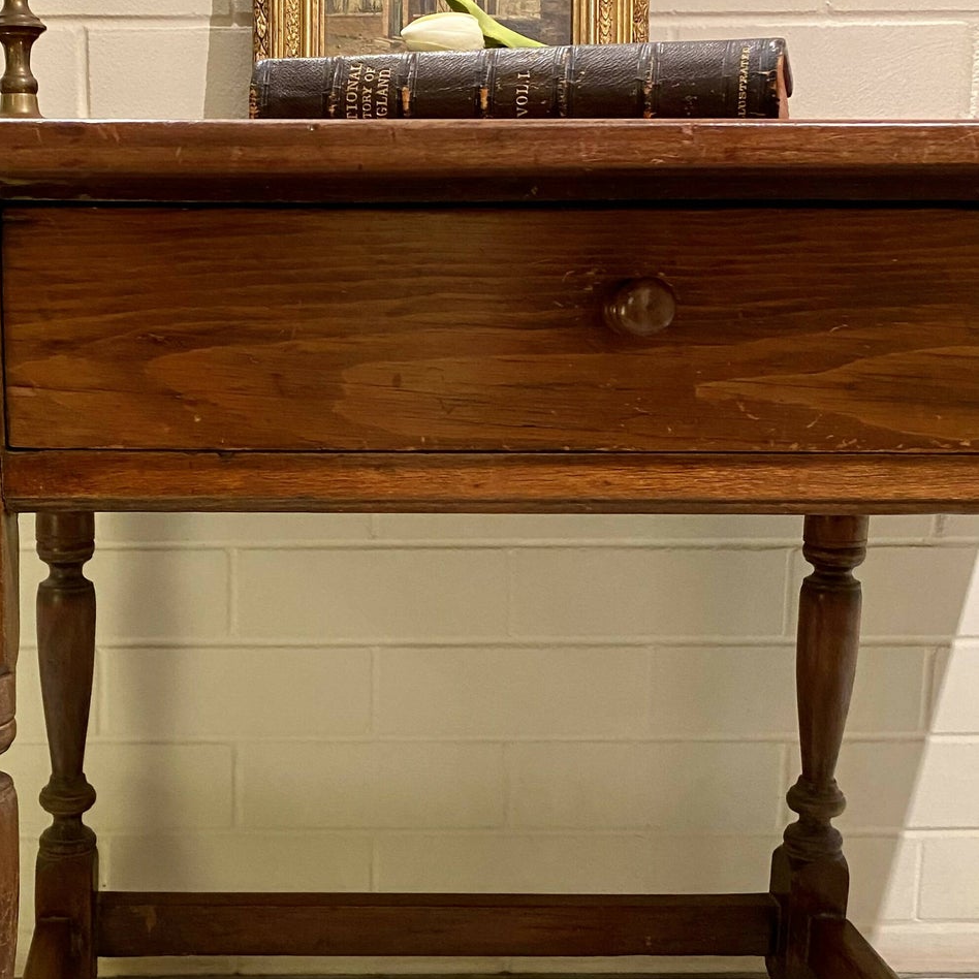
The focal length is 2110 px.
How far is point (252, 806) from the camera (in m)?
1.547
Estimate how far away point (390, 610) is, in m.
1.527
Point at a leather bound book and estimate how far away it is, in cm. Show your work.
Position in the image: (532, 84)
Endpoints: (249, 92), (790, 75)
Size in pixels = √((790 - 249)² + (92 - 75)²) = 541 px
Actual size ≈ 24.9 cm
Depth = focal length · actual size / size in pixels = 2110 · 24.9 / 541 = 97.1 cm
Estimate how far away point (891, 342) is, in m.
0.978
